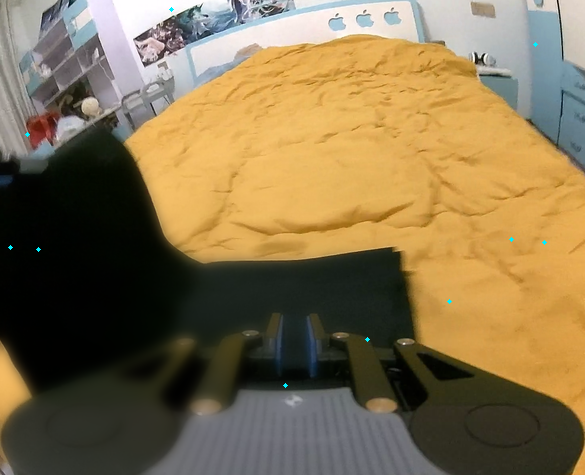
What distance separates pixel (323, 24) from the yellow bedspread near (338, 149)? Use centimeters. 146.3 centimeters
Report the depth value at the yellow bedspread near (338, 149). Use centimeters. 53.8 centimeters
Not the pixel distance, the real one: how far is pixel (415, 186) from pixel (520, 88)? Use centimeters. 194.4 centimeters
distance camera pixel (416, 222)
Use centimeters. 32.6 centimeters
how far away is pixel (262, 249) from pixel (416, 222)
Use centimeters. 18.6 centimeters
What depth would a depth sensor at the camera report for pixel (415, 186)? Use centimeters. 37.5 centimeters
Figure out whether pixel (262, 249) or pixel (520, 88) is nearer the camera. pixel (262, 249)
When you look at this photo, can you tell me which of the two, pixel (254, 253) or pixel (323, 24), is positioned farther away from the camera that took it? pixel (323, 24)
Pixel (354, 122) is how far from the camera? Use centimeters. 63.9 centimeters
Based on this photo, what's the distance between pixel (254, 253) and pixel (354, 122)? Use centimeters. 43.7 centimeters
